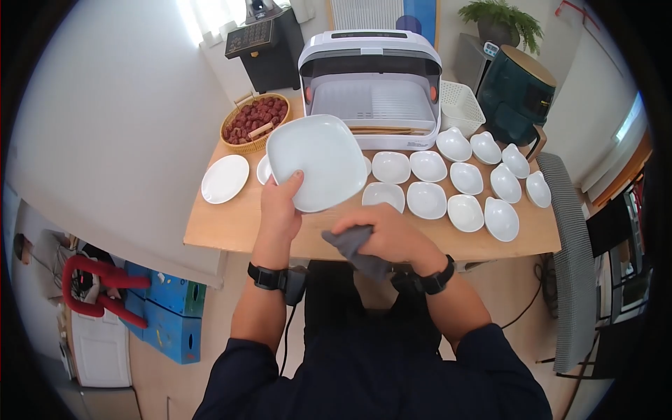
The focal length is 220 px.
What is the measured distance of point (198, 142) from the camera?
1.224 m

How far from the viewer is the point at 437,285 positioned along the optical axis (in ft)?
0.958

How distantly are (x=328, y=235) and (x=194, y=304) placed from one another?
1294 millimetres

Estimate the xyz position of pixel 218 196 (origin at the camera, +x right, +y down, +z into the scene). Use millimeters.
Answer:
(-324, -44, 559)

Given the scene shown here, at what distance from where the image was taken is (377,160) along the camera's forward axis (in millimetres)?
538

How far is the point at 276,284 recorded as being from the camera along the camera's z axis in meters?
0.335

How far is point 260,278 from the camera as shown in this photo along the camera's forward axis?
1.072 ft

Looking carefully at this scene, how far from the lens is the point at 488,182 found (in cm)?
46.0

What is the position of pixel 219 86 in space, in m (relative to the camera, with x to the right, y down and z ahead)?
(-0.753, -0.842, 1.126)

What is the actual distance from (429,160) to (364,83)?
374mm

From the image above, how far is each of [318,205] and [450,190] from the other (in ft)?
1.131

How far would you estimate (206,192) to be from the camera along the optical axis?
1.858ft

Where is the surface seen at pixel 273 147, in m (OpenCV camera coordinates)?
(-0.101, -0.112, 0.353)

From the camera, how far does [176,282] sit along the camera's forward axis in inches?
41.90

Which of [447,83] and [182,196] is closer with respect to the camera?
[447,83]

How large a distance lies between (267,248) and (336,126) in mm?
253

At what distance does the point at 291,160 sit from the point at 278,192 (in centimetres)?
6.5

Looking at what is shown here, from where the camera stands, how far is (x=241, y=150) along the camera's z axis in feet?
2.097

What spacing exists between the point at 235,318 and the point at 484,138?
77.4cm
